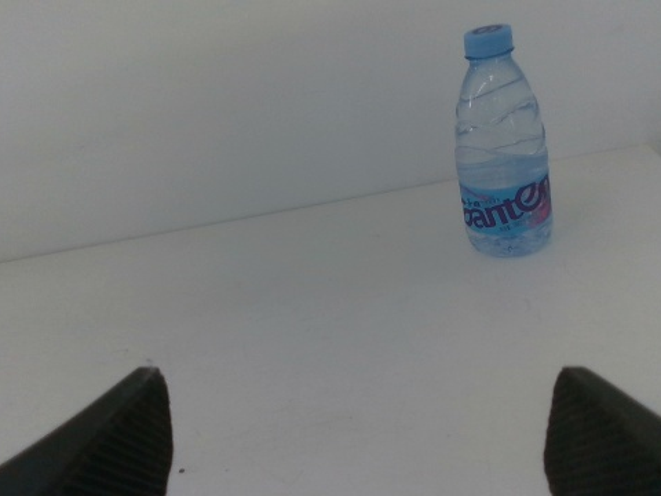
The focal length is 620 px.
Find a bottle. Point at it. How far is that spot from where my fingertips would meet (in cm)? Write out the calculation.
Where the fingertips would meet: at (356, 419), depth ≈ 11.9 cm
Bottle: at (499, 128), depth ≈ 42.9 cm
Ahead = object depth − fingertip depth = 42.9 − 11.9 = 31.0 cm
Right of the fingertips ≈ 11.7 cm
Down from the fingertips ≈ -11.6 cm
Distance = √(ahead² + right² + down²) = √(31.0² + 11.7² + (-11.6)²) = 35.1 cm
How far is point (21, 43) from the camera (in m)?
0.581
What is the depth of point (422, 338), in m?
0.405
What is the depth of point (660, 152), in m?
0.586
